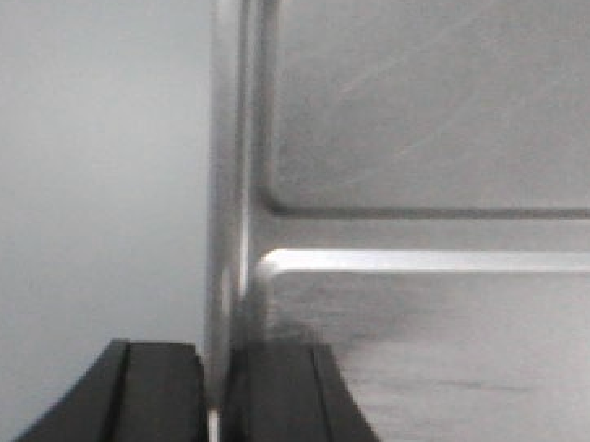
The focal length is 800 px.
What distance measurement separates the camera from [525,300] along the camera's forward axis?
13.5cm

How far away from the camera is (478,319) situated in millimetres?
134

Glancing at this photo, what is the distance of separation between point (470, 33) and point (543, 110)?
0.055ft

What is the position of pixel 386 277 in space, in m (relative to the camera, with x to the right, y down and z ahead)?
(0.014, 0.009, 0.130)

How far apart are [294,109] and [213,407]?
0.151ft

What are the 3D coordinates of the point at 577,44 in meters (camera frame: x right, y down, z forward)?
(0.041, -0.026, 0.126)

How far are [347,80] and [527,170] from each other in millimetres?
32

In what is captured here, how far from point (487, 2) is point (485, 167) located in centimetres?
2.5

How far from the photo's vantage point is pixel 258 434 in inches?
3.64

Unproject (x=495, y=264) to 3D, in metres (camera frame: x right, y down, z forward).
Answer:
(0.031, 0.007, 0.133)

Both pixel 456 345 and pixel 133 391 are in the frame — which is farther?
pixel 456 345

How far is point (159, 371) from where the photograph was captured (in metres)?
0.106

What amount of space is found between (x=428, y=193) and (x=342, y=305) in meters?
0.022

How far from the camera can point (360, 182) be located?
0.127 m

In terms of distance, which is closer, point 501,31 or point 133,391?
point 133,391

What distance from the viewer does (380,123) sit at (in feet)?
0.410

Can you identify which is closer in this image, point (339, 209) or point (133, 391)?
point (133, 391)

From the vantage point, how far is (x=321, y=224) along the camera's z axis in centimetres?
12.7

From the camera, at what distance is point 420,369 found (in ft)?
0.440

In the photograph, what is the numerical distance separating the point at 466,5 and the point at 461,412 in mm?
64

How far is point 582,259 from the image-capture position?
0.135 metres
